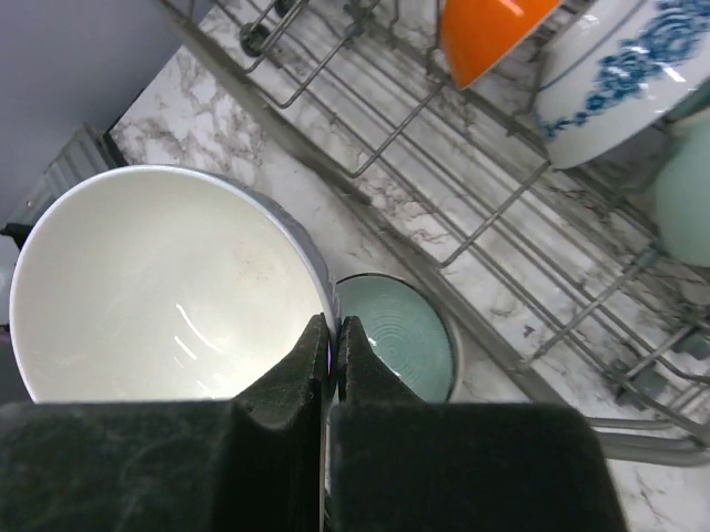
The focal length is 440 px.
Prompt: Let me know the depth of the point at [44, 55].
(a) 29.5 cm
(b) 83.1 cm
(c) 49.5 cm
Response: c

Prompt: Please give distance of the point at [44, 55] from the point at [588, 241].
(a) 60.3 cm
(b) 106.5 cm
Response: a

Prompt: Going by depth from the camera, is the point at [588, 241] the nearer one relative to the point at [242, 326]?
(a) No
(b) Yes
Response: a

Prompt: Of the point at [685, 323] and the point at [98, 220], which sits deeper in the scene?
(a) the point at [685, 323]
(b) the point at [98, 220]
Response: a

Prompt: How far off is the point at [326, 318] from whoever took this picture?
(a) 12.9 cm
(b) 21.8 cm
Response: a

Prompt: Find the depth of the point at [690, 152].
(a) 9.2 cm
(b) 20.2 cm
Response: b

